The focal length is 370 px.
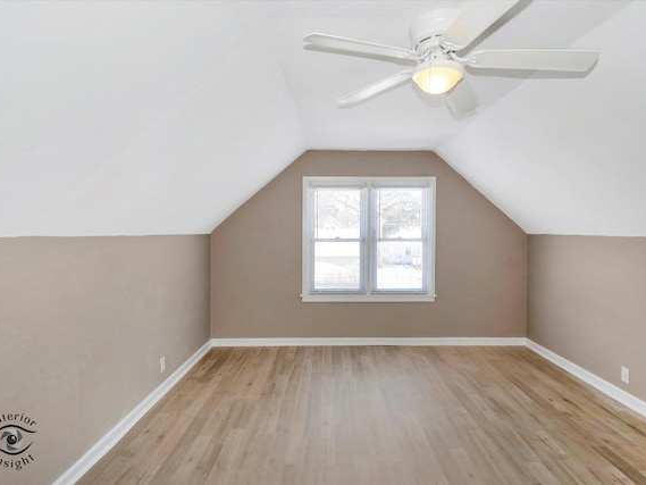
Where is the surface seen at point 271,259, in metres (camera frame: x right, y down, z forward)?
(-0.66, 0.22, 4.87)

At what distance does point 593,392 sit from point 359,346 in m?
2.45

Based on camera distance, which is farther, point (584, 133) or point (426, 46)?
point (584, 133)

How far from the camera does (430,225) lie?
486 cm

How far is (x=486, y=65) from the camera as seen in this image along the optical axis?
1.70 m

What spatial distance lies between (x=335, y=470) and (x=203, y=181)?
2371 millimetres

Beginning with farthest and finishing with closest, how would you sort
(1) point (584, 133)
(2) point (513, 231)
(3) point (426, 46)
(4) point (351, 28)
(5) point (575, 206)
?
(2) point (513, 231), (5) point (575, 206), (1) point (584, 133), (4) point (351, 28), (3) point (426, 46)

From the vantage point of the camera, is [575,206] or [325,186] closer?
[575,206]

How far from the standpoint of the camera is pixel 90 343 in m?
2.42

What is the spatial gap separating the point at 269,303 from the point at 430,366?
2105mm

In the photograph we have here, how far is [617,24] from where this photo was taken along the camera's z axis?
1.76m

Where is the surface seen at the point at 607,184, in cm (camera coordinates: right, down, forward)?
(213, -43, 275)

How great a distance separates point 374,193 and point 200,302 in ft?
8.39

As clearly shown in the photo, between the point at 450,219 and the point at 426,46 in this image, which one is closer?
the point at 426,46

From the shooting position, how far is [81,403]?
2315 millimetres

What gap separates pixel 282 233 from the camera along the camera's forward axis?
16.0 feet

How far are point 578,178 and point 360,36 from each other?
2105 millimetres

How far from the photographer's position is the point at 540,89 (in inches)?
95.7

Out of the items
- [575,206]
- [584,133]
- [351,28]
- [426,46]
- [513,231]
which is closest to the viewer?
[426,46]

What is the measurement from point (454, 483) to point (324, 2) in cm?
274

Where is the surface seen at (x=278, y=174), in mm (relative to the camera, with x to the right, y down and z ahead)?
(-566, -875, 4833)

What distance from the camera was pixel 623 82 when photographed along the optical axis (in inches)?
77.2

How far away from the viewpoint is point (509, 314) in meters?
4.81
